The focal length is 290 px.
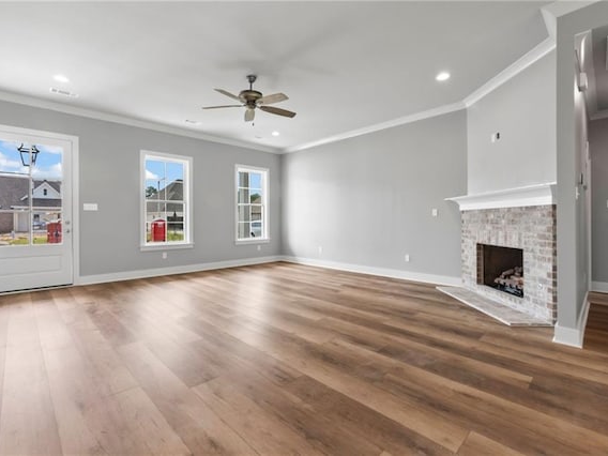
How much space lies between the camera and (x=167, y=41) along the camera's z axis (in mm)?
3001

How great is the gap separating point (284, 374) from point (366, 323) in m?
1.31

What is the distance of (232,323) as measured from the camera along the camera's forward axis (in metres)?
3.08

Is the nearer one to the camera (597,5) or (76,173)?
(597,5)

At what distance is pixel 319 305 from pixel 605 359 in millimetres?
2551

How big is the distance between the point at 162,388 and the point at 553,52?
4766 mm

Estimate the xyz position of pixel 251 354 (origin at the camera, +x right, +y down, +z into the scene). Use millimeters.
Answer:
(-439, 1039, 2370)

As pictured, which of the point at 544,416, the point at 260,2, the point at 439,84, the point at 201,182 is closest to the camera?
the point at 544,416

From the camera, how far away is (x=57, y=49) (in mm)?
3068

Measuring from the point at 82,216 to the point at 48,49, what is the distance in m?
2.70

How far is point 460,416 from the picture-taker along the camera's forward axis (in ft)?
5.45

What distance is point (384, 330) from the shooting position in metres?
2.94

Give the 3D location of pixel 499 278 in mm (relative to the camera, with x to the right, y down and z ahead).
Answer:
(2747, 719, 4279)

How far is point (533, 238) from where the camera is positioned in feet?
11.1

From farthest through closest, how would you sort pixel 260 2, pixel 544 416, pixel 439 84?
1. pixel 439 84
2. pixel 260 2
3. pixel 544 416

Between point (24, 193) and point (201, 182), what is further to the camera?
point (201, 182)

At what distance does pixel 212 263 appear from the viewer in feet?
21.5

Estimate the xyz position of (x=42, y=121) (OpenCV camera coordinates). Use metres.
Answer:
(-4.22, -1.71, 4.48)

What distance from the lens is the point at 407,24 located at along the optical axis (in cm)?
288

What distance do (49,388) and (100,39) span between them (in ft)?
10.6

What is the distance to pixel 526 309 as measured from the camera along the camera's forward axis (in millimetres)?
3456

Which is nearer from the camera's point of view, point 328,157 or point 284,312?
point 284,312

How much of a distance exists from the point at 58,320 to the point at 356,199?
527cm
